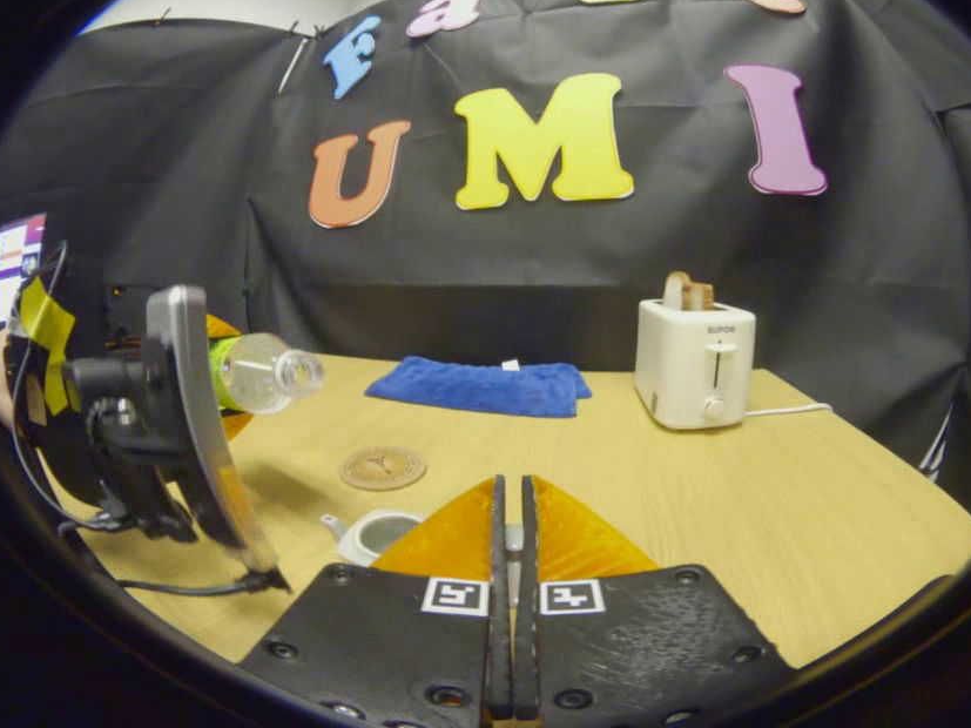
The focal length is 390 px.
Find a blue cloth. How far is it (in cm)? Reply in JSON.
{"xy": [534, 391], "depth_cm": 61.7}
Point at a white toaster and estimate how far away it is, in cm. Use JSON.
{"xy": [696, 344], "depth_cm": 41.7}
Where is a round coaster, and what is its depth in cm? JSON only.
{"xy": [383, 467], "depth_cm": 37.9}
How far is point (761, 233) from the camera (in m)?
0.553
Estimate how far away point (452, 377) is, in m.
0.683
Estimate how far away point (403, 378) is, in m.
0.685
